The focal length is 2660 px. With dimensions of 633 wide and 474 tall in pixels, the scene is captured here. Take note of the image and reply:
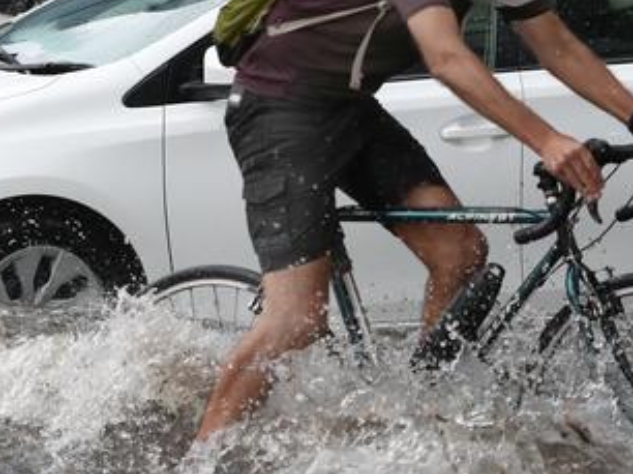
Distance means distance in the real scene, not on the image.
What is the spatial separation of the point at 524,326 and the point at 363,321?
42 centimetres

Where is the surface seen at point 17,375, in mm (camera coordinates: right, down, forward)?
(-838, 388, 7466)

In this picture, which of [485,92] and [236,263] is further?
[236,263]

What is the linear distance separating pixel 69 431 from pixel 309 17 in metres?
1.63

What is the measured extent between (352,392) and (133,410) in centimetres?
102

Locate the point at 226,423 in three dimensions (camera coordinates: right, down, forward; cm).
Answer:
(-21, 44, 635)

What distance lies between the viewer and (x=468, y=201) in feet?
27.3

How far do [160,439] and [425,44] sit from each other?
1.72 meters

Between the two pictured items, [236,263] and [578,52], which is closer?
[578,52]

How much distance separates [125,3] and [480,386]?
2.81m

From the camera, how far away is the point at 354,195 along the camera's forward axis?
6.42m

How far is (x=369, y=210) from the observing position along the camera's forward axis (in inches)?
252

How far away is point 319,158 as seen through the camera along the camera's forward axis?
6210mm

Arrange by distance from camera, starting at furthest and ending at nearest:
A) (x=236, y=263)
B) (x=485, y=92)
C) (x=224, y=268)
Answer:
(x=236, y=263) → (x=224, y=268) → (x=485, y=92)

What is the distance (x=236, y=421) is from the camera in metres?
6.34

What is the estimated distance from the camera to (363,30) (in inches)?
240

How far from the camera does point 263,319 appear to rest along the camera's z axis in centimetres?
625

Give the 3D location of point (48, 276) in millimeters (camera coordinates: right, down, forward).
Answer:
(-812, 119, 8068)

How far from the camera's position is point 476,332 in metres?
6.33

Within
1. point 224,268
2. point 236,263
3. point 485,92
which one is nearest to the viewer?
point 485,92

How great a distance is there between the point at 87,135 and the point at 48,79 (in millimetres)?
284

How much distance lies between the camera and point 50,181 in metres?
8.01
